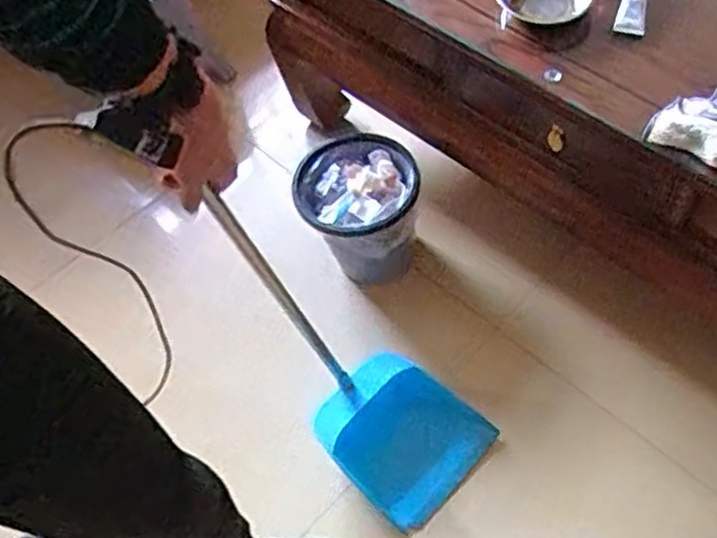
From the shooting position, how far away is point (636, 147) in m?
0.92

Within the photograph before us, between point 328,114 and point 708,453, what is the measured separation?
1.19 meters

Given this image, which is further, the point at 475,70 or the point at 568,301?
the point at 568,301

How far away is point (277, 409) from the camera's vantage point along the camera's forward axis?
1280 mm

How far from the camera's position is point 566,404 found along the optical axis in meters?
1.29

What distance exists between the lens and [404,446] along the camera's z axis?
4.096ft

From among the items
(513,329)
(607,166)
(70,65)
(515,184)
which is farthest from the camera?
(513,329)

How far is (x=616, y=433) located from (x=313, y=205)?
0.73 m

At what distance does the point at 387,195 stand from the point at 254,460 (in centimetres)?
55.1

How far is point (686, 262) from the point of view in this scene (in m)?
1.02

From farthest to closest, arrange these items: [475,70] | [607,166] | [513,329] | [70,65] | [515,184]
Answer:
[513,329]
[515,184]
[475,70]
[607,166]
[70,65]

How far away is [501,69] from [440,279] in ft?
1.75

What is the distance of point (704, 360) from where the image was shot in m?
1.15

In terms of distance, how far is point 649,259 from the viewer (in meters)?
1.08

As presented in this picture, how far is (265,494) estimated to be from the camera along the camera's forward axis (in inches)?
50.41

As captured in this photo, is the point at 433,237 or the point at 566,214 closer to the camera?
the point at 566,214

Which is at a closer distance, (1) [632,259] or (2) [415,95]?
(1) [632,259]

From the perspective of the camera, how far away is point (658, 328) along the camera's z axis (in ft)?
3.95

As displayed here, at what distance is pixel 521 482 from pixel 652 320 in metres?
0.40

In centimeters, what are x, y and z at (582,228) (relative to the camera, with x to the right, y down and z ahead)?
(40.5, -7.5, 117.3)

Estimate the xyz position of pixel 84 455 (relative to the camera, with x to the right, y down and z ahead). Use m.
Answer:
(-0.251, 0.179, 0.717)

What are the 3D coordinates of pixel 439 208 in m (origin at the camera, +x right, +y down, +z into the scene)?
(0.187, -0.135, 1.520)

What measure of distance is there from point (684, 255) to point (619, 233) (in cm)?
12.7
